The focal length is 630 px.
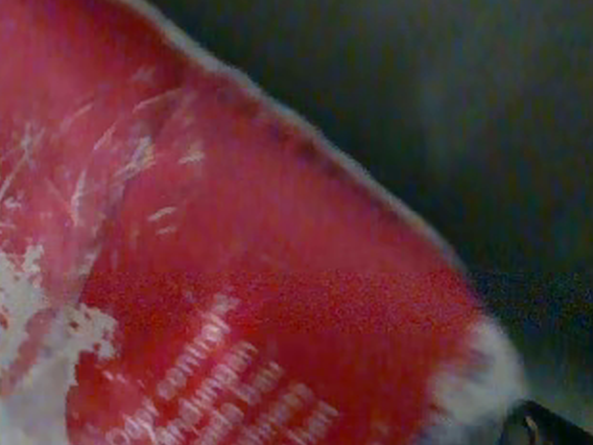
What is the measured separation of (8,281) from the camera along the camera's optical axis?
0.239ft

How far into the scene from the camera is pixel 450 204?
123 mm

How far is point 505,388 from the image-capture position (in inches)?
3.09

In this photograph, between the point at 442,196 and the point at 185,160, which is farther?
the point at 442,196

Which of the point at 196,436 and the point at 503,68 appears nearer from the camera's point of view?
the point at 196,436

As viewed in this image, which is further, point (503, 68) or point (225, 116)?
point (503, 68)

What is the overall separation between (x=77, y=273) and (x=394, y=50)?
7.3cm

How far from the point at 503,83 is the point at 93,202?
79 mm

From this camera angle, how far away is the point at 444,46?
11.7 centimetres

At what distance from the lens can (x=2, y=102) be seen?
73 millimetres

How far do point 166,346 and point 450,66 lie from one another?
75 millimetres

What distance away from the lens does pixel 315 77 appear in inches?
4.73

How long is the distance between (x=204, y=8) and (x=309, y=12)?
20 millimetres

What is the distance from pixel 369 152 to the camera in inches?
4.82

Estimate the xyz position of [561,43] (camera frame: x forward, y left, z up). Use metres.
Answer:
(0.115, -0.046, 0.031)

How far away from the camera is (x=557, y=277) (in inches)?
4.89

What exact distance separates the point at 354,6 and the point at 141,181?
63 millimetres

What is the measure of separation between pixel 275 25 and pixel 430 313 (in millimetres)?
67

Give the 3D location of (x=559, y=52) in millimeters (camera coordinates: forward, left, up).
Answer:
(115, -45, 30)

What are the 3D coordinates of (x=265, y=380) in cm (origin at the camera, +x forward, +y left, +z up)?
(7.5, 0.4, -1.9)

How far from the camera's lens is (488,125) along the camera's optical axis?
119mm
